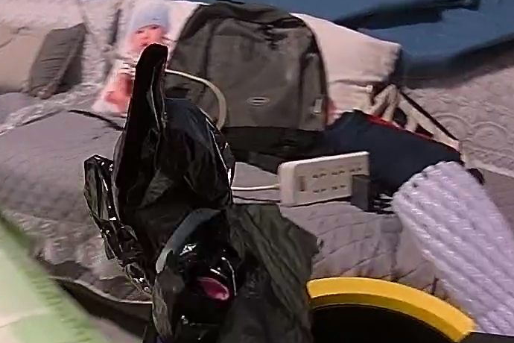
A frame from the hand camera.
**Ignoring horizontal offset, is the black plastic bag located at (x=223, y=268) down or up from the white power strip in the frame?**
Down.

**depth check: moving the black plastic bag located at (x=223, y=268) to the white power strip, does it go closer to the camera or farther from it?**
Farther.

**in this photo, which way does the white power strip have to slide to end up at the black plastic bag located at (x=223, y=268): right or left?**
Left.

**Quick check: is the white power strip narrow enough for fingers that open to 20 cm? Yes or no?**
Yes.

